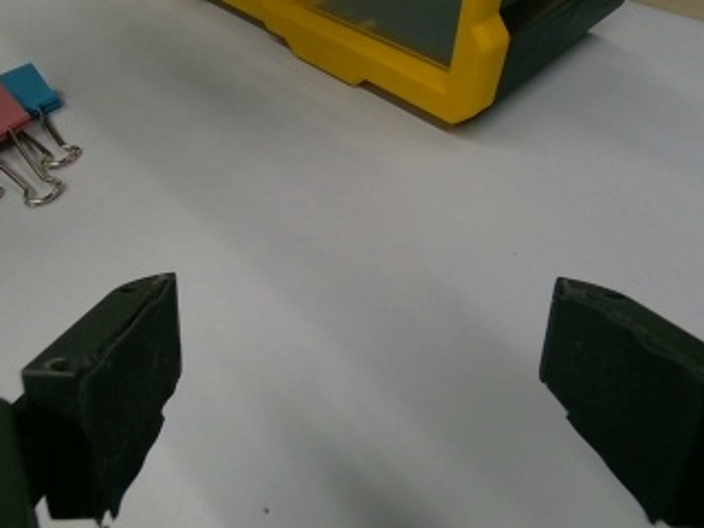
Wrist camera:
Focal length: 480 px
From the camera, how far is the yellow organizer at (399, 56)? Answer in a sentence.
I'd say 245 mm.
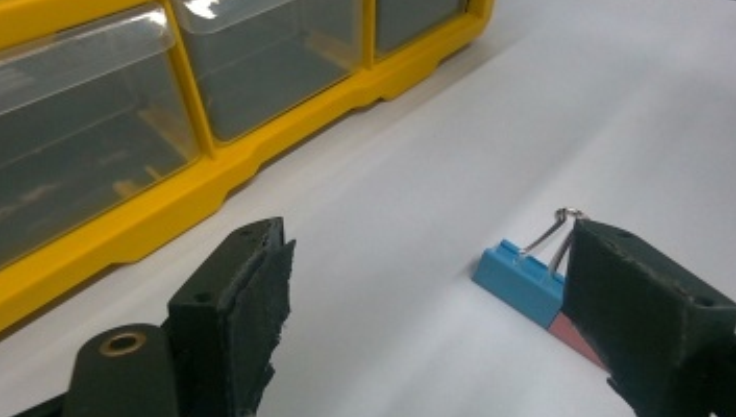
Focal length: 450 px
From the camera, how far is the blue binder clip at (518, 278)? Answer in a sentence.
I'd say 201 mm.
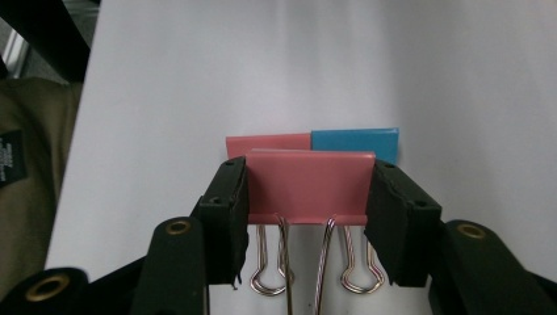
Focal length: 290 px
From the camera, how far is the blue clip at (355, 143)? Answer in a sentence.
I'd say 134 mm.
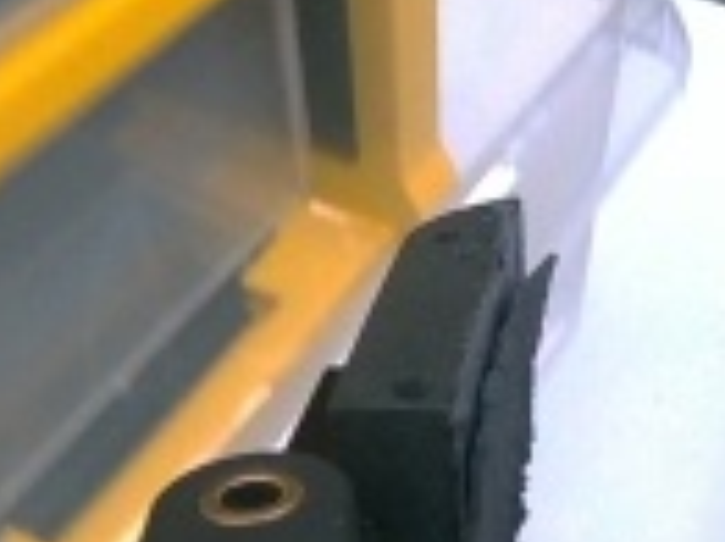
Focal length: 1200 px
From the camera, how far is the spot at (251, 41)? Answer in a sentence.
I'd say 218 mm.
